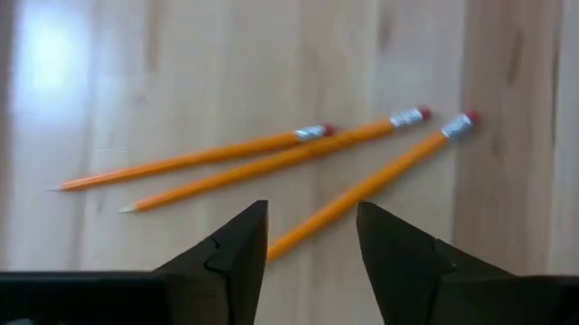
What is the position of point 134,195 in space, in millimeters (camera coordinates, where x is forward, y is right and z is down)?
(186, -101, 19)

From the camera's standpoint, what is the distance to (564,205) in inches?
5.60

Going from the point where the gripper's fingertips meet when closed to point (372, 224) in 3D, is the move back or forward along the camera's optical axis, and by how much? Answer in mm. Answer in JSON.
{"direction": "back", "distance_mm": 20}

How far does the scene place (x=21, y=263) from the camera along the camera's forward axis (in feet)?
0.66

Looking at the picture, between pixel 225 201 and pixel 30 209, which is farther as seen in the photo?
pixel 30 209

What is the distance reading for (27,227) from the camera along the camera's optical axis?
200 mm

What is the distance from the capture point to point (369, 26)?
0.16 meters

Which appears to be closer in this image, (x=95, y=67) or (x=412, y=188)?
(x=412, y=188)

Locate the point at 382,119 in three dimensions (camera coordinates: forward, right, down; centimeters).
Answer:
(15.9, 4.9, -2.5)

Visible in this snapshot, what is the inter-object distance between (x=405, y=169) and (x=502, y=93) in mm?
62

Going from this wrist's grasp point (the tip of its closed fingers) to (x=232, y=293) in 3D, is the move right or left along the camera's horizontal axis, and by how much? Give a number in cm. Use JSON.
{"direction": "left", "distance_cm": 2.2}

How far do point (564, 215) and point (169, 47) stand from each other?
0.777 ft

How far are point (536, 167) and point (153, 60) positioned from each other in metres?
0.23

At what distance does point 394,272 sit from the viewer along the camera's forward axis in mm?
77

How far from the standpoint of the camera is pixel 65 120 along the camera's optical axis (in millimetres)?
197

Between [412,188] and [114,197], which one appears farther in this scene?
[114,197]

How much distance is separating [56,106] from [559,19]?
300mm

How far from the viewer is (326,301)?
6.41 inches

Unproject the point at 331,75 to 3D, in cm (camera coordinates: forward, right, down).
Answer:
(16.5, 2.3, -5.1)

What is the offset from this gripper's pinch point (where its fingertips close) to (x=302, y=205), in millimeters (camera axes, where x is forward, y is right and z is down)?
(57, -4, 4)

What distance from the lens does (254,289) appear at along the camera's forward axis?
80 mm

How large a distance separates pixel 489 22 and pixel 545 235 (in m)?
0.11

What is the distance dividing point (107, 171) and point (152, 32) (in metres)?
0.10

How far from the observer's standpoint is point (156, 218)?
0.18 meters

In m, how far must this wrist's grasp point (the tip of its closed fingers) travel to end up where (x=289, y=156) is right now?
0.06
